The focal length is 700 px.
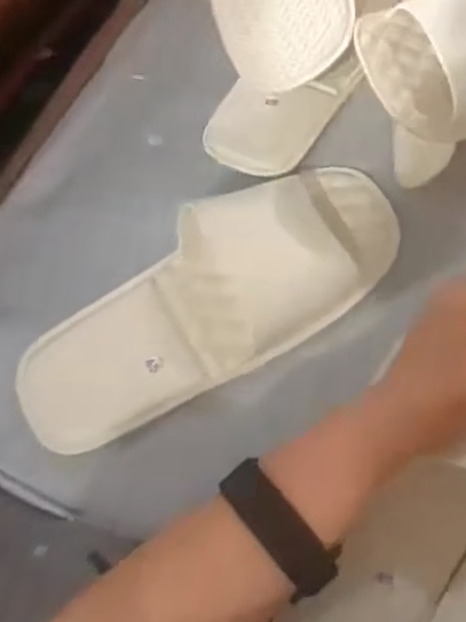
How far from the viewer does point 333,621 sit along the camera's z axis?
42.0 centimetres

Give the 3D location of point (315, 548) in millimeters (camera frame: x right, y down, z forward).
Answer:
(44, 114, 370)

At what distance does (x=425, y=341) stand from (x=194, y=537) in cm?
15.0

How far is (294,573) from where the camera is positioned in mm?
371

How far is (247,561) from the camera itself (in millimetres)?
366

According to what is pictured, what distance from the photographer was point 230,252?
45.9cm

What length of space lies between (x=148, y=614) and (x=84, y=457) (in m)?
0.145

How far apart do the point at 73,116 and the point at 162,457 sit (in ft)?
0.878

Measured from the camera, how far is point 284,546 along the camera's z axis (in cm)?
37.1

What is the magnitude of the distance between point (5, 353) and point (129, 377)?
0.092 meters

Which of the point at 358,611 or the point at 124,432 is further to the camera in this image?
the point at 124,432

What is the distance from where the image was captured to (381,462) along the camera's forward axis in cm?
38.1

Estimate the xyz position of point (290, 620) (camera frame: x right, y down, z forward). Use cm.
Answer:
(3.6, 16.7, 42.4)

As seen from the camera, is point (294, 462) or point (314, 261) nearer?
point (294, 462)

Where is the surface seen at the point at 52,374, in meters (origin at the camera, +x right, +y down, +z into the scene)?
(-0.110, 0.035, 0.487)

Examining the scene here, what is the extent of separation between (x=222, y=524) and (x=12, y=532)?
0.858 m

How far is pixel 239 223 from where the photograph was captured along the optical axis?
1.521 feet

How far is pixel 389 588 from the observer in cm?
42.0

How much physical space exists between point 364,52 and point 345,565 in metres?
0.305

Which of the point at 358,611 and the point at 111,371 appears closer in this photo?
the point at 358,611

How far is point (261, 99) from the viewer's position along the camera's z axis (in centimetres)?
53.9
